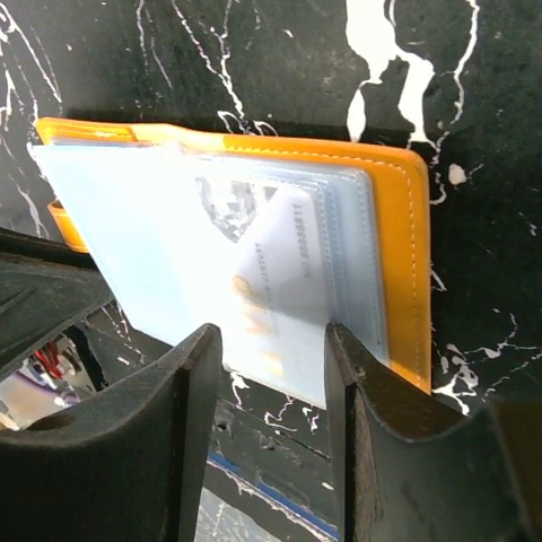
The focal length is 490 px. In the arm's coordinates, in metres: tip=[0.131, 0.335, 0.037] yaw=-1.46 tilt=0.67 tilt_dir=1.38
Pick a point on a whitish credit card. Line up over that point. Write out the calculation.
Whitish credit card: pixel (283, 282)
Spot straight below the gripper: (293, 310)
Offset right in the picture ≈ -0.003 m
Offset up in the picture ≈ 0.010 m
Picture right, in the arm's axes = (cos(yaw), sin(yaw)) = (cos(-1.46), sin(-1.46)) = (0.111, -0.994)
Picture up, in the arm's axes = (-sin(yaw), cos(yaw)) = (0.994, 0.111)
Move = offset right · picture right + offset up · picture up = -0.003 · (0.111, -0.994) + 0.010 · (0.994, 0.111) = (0.010, 0.004) m
Target = tip + move = (0.131, 0.335) + (0.010, 0.004) = (0.141, 0.339) m
Distance to move = √(0.010² + 0.004²) = 0.011 m
Already lined up (within 0.02 m)? 0.011 < 0.02, so yes
